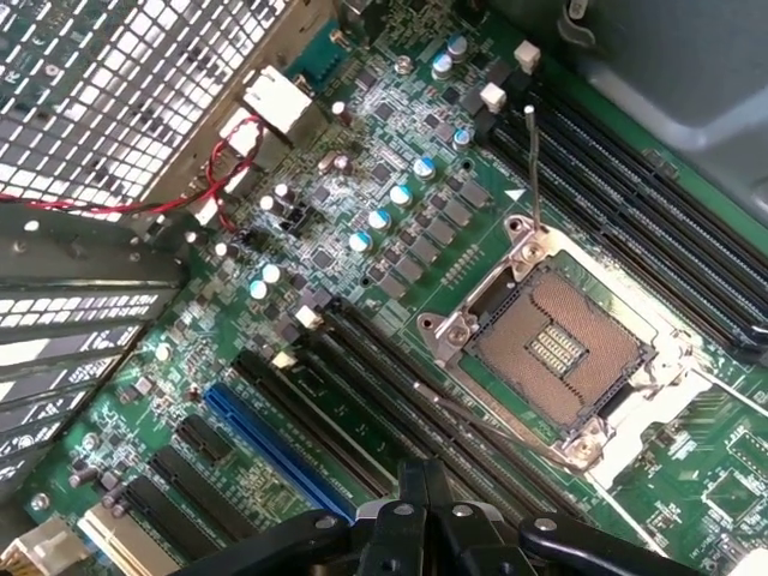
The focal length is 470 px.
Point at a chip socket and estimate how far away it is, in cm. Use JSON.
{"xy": [550, 342], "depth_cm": 20.0}
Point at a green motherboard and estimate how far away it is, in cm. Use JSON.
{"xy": [689, 498], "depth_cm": 19.3}
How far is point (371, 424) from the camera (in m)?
0.203
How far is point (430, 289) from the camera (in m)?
0.206
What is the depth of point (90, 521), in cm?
21.1
